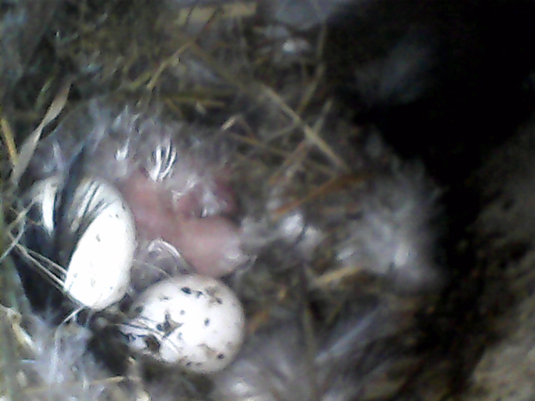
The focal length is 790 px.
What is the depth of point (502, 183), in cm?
11.0
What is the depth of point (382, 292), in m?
0.115
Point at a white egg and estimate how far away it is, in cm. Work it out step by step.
Pixel: (95, 241)
Edge pixels: (81, 182), (110, 304)
Span in the image = sqrt((110 - 81)**2 + (304 - 182)**2) = 125 px
Physical span ~ 1.8 cm
Distance from the camera = focal length * physical span / span in the image = 790 * 1.8 / 125 = 11.4 cm
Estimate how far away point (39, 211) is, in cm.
11.6
